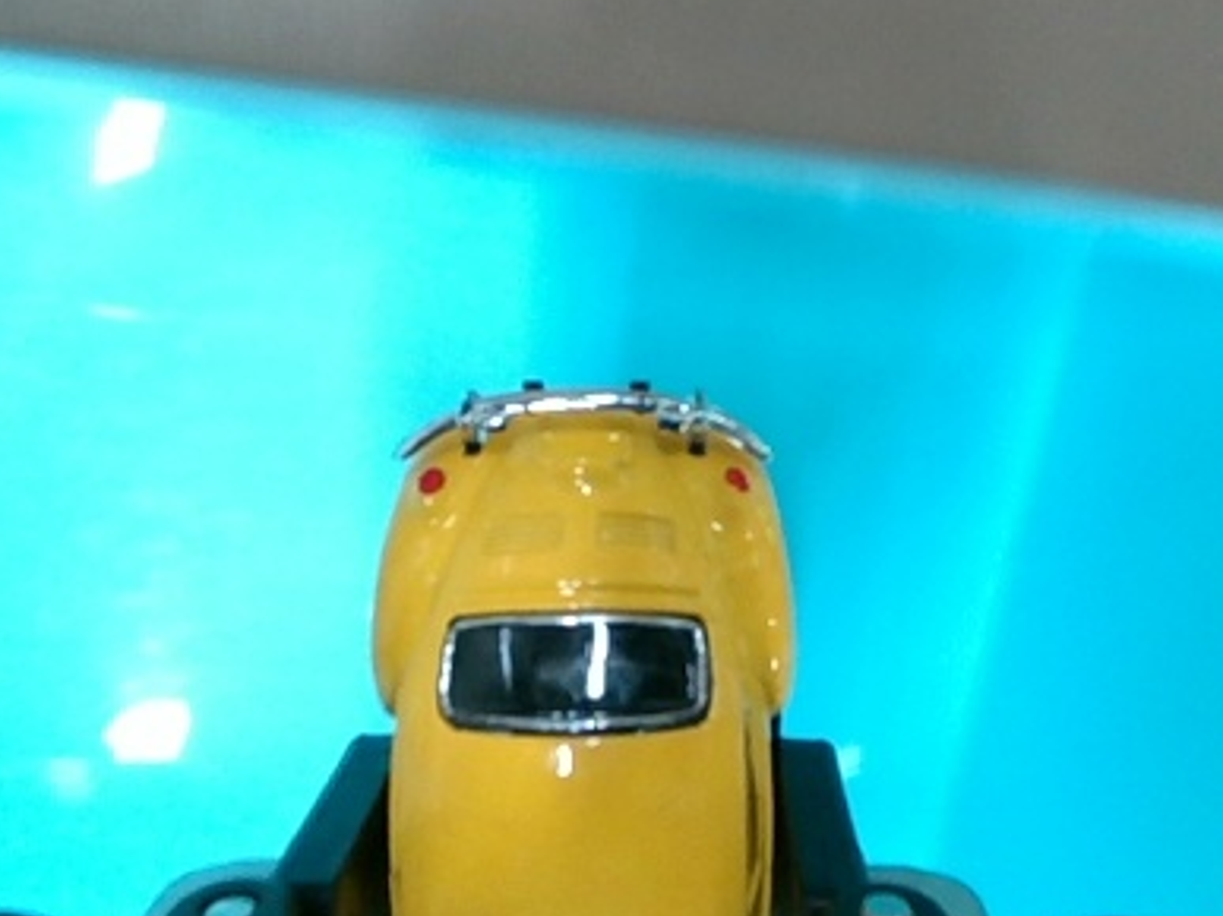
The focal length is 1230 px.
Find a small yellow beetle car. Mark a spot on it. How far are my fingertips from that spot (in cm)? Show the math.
Where the fingertips would meet: pixel (590, 805), depth ≈ 16.4 cm
Small yellow beetle car: pixel (583, 595), depth ≈ 12.5 cm
Forward = object depth − fingertip depth = 12.5 − 16.4 = -3.9 cm
Right of the fingertips ≈ 0.2 cm
Down from the fingertips ≈ -3.6 cm
Total distance = √(forward² + right² + down²) = √((-3.9)² + 0.2² + (-3.6)²) = 5.3 cm
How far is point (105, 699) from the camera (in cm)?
27.0
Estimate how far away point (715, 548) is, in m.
0.138
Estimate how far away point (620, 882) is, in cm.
12.0
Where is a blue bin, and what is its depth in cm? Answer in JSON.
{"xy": [42, 358], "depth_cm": 24.4}
